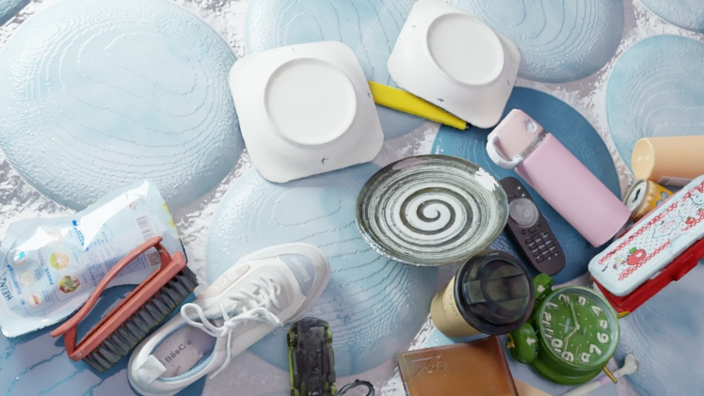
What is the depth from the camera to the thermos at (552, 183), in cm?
108.2
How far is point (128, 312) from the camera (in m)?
0.83
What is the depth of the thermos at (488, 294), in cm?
95.8
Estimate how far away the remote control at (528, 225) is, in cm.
107.6
